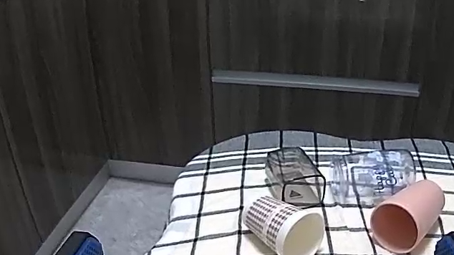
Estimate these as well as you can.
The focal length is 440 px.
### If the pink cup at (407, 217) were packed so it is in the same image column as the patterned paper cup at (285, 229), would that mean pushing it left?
Yes.

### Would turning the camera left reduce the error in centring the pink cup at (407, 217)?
No.

